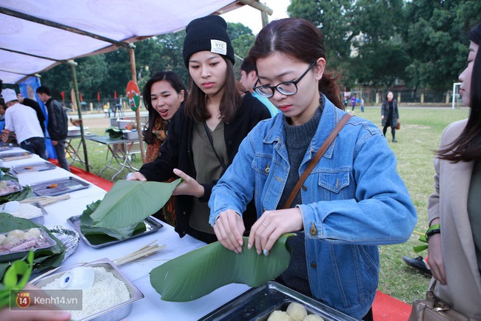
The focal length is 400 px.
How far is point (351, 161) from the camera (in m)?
1.05
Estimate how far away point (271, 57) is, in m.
1.06
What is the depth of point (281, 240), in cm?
93.2
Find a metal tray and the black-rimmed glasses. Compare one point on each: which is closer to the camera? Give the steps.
Metal tray: pixel (147, 222), depth ≈ 153.3 cm
Black-rimmed glasses: pixel (280, 86), depth ≈ 106.6 cm
Compare the depths: 106.6 < 153.3
Answer: black-rimmed glasses
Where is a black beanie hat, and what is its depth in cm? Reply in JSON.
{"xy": [207, 38], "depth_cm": 145.2}
